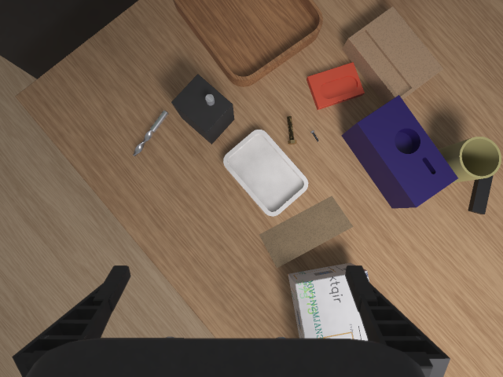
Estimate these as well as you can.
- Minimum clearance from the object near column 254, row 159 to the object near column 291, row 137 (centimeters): 1.7
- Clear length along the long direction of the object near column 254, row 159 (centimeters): 11.1
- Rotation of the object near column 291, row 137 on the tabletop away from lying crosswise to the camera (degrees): 84
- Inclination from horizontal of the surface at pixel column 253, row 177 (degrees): 0
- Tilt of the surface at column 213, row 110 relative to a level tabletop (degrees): 0
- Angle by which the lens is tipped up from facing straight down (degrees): 5
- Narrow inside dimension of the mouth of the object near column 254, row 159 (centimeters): 7.2
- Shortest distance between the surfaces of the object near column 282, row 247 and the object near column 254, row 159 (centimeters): 1.4
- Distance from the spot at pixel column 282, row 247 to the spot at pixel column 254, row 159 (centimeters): 14.4
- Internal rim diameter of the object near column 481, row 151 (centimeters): 5.2
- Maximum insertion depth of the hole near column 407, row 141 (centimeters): 2.1
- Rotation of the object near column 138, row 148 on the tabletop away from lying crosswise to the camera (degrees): 55
